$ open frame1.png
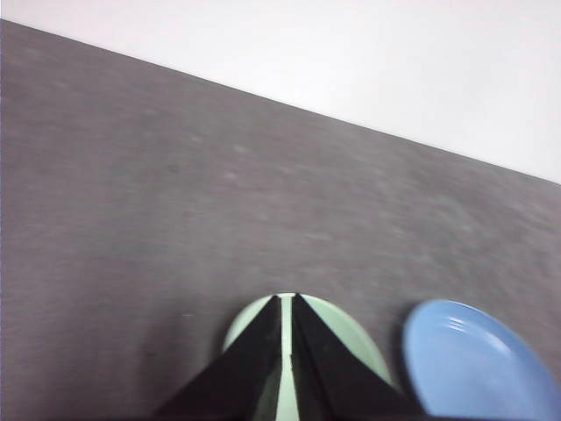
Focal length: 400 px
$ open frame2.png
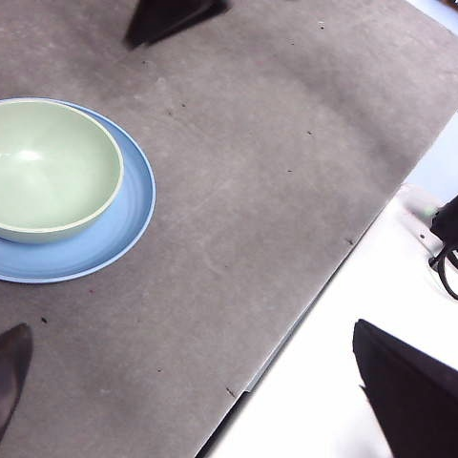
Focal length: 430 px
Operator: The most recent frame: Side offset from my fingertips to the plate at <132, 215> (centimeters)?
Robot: Left: 5.9cm
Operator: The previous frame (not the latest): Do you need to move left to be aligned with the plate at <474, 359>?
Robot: No
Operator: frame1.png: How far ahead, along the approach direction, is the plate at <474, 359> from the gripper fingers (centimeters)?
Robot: Approx. 26.0cm
